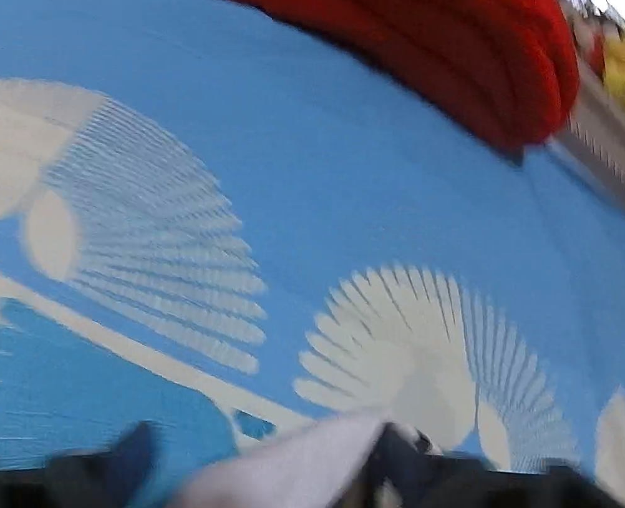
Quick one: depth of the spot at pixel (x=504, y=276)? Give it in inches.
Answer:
16.0
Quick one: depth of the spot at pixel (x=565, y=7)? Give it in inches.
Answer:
55.3
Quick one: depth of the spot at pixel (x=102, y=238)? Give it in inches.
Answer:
8.8
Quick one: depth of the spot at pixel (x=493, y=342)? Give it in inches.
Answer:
13.5
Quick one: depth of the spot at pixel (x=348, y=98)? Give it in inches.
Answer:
17.4
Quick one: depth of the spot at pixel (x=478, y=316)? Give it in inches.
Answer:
13.8
